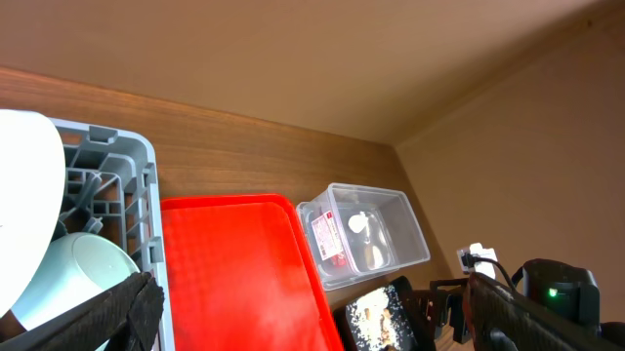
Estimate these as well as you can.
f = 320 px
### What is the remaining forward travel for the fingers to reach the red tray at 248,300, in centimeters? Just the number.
28.6

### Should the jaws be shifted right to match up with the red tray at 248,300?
no

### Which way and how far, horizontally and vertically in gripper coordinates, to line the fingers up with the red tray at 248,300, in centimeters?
10.0 to the left, 31.8 down

